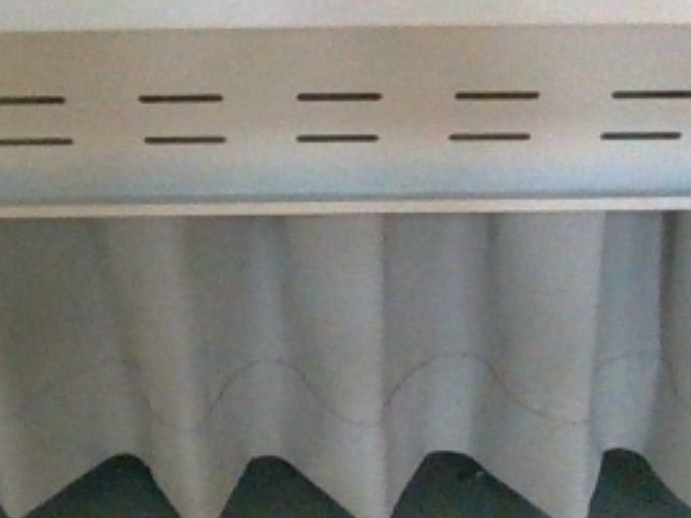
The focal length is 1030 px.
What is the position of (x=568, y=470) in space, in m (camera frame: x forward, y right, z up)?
(0.742, 0.154, -0.147)

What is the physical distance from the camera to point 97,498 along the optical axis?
2.635 ft

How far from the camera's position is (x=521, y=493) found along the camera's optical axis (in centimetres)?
79.7

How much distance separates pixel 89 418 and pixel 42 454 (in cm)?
4.4

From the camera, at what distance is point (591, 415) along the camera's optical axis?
77.3 centimetres

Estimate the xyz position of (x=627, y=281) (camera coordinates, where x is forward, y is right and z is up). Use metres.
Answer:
(0.770, 0.204, -0.015)

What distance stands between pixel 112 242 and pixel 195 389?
0.395 ft

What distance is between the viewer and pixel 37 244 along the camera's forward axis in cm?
71.3

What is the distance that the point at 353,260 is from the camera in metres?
0.712

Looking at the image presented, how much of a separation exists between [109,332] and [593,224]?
0.358m

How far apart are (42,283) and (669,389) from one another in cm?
46.0

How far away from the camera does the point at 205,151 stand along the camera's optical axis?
59.2 centimetres

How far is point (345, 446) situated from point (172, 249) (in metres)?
0.184

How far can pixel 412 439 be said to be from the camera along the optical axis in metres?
0.792

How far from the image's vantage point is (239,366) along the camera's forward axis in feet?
2.519

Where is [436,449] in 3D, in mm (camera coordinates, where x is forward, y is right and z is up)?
(793, 67, -143)

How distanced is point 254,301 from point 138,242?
114mm

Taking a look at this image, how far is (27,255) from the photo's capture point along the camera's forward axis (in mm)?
714
